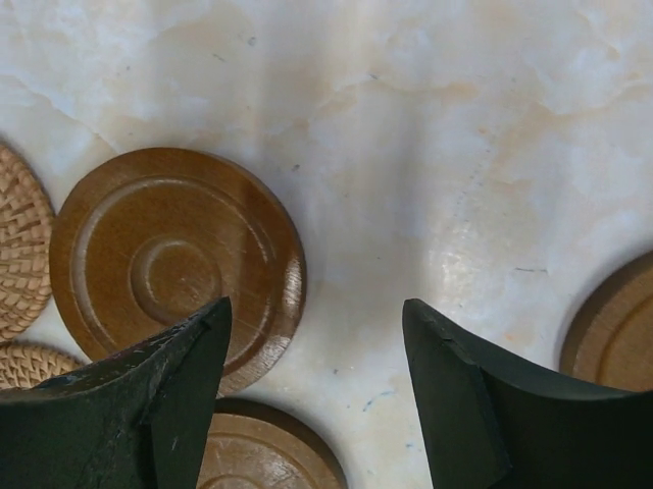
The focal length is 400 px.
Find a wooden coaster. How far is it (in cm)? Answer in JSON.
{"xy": [168, 229], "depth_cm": 16.4}
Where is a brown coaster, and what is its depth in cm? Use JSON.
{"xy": [26, 213], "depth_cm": 17.1}
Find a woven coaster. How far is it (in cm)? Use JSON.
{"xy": [28, 364], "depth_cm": 18.8}
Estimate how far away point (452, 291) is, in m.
0.17
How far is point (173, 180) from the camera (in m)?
0.16
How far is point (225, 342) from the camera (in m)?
0.14
